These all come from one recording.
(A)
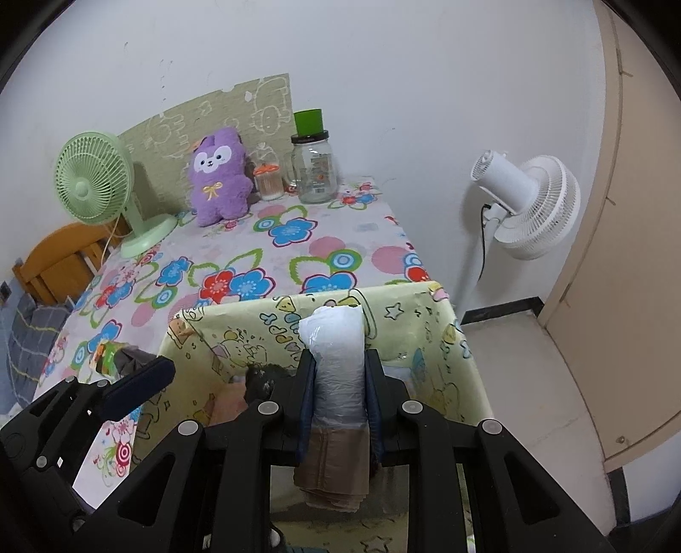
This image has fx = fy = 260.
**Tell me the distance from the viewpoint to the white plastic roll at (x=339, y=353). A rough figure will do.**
4 in.

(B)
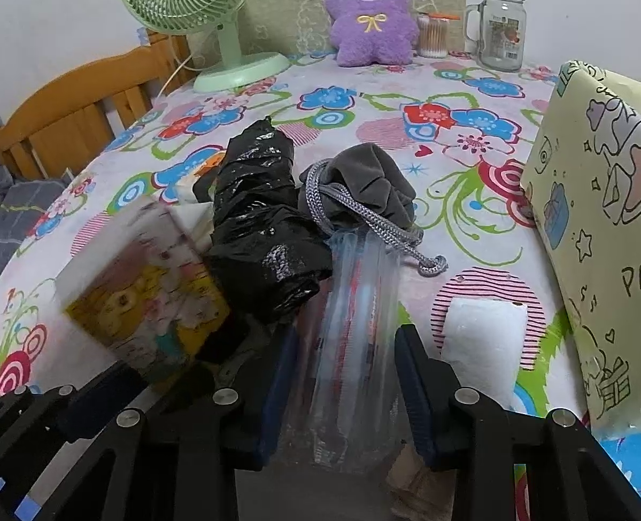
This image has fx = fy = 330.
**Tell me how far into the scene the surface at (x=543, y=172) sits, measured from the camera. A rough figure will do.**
6 in.

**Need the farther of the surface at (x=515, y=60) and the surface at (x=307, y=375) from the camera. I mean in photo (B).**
The surface at (x=515, y=60).

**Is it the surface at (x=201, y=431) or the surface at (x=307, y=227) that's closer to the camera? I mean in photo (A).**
The surface at (x=201, y=431).

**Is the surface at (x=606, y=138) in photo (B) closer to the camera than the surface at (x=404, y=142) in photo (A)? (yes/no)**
Yes.

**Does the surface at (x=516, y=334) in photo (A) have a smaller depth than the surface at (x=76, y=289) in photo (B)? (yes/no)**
No.

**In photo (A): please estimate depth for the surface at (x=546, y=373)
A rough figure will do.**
33 in.

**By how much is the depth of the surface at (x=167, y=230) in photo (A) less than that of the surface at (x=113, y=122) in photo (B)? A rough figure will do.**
7 in.

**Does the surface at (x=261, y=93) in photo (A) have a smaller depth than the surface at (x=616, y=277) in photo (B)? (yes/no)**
No.

